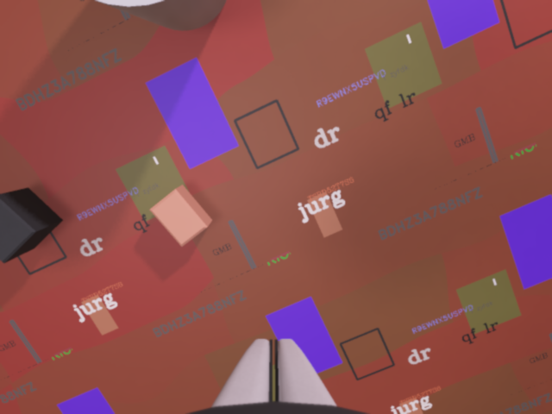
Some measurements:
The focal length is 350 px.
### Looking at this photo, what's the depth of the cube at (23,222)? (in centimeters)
Maybe 19.0 cm.

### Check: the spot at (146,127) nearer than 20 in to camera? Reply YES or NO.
YES

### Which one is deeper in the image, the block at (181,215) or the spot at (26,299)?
The spot at (26,299) is farther.

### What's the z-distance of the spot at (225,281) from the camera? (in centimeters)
Maybe 22.7 cm.

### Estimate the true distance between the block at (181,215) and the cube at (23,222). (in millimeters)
Roughly 84 mm in a straight line.

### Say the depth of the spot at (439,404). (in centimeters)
Roughly 24.8 cm from the viewpoint.

